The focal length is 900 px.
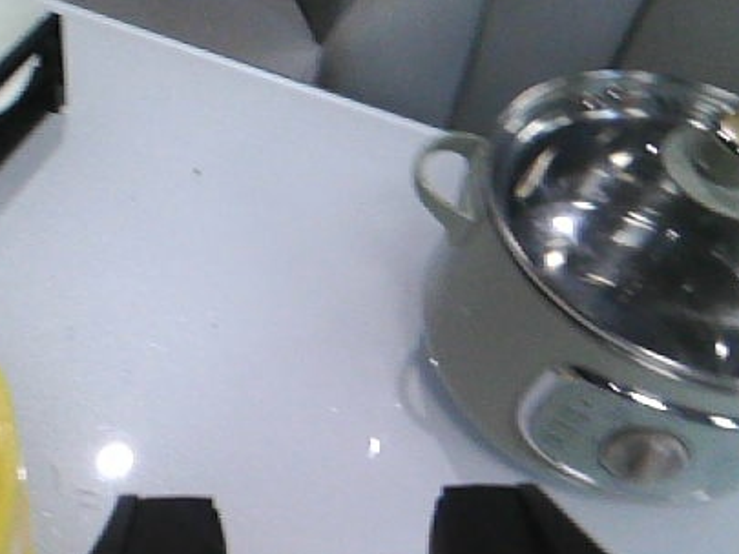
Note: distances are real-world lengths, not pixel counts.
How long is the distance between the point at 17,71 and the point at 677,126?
0.404 metres

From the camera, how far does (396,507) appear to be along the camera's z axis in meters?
0.507

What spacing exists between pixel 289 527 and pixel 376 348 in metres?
0.139

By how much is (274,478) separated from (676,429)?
0.699 feet

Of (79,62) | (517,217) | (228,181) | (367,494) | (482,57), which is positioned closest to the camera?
(517,217)

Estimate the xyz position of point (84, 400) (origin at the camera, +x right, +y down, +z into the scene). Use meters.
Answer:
(-0.163, 0.071, 0.506)

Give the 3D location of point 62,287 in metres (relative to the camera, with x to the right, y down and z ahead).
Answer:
(-0.192, 0.006, 0.554)

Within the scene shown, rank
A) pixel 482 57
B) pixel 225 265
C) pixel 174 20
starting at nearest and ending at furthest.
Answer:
pixel 225 265 → pixel 482 57 → pixel 174 20

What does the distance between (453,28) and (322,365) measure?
1.252 feet

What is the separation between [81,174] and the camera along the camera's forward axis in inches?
24.37

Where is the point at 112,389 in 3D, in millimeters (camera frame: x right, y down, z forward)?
(-150, 65, 515)

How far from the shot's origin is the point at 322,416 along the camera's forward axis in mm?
535

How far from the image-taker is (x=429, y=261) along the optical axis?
638 millimetres

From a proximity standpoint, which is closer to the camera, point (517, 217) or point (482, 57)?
point (517, 217)

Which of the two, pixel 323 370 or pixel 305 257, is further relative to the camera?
pixel 305 257

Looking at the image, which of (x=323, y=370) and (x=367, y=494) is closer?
(x=367, y=494)

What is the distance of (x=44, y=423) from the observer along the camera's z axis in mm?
491

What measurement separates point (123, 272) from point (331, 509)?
0.674 feet

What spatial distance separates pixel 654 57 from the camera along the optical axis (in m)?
0.831

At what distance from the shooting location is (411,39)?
0.787 metres

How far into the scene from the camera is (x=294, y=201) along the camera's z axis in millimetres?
647

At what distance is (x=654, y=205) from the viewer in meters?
0.482

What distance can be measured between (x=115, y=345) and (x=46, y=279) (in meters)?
0.066
